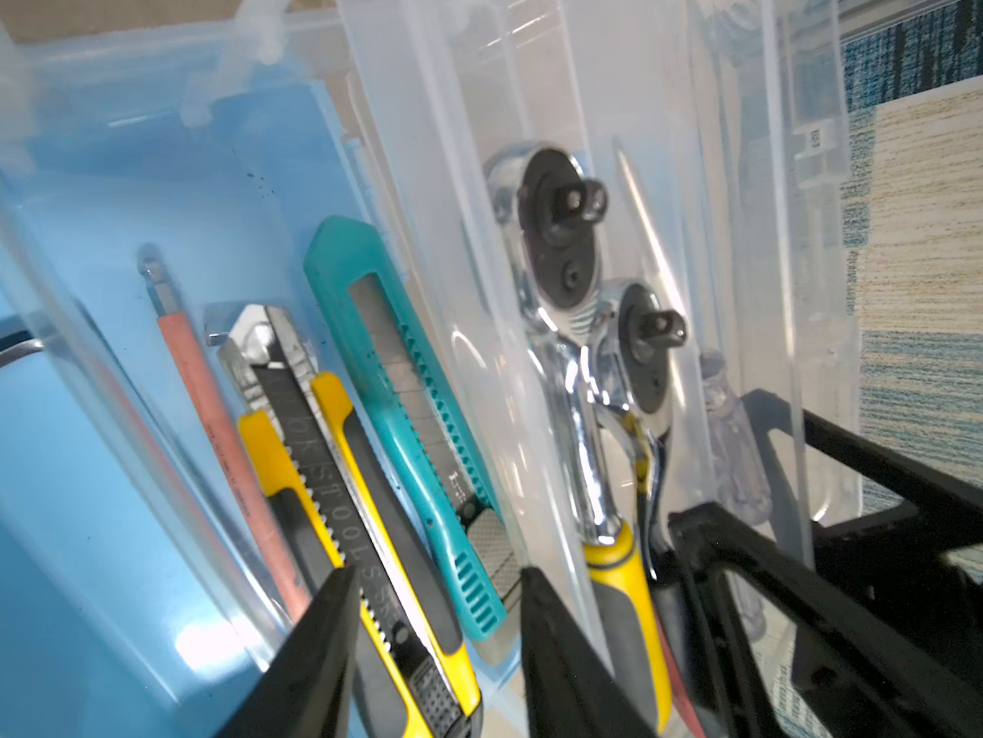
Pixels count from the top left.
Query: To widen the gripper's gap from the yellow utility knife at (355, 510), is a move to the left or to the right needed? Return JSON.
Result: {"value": "right"}
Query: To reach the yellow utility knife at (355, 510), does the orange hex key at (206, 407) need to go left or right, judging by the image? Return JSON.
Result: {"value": "right"}
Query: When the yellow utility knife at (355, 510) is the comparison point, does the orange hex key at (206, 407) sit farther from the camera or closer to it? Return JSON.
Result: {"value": "farther"}
